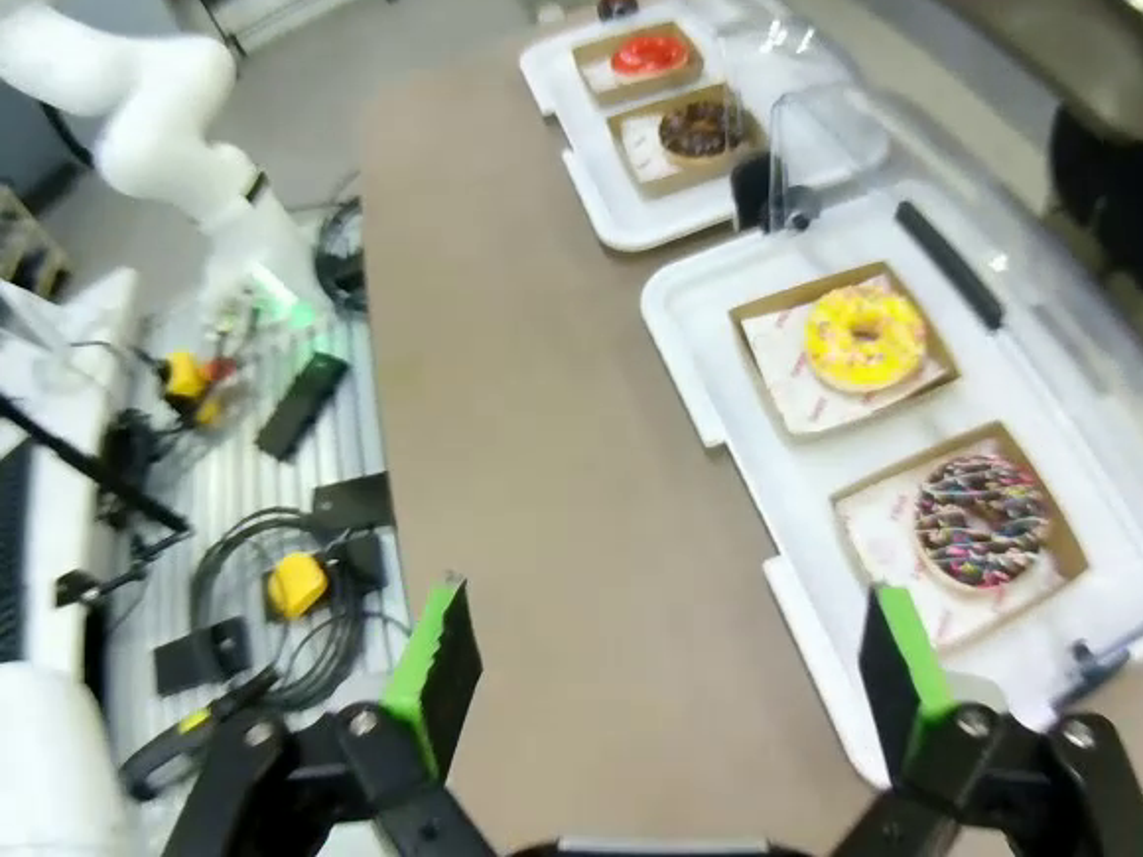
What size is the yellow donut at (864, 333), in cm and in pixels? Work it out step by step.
Actual span ≈ 9.2 cm
Edges: (806, 339), (925, 339)
Span in pixels = 925 − 806 = 119 px
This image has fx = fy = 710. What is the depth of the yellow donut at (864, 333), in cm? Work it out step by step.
Depth = focal length × actual span ÷ span in pixels = 710 × 9.2 ÷ 119 = 54.9 cm
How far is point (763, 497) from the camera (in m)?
0.498
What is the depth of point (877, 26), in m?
2.338
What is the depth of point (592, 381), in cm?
59.5
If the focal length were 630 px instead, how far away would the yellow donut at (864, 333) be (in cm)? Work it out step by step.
Depth = focal length × actual span ÷ span in pixels = 630 × 9.2 ÷ 119 = 48.7 cm
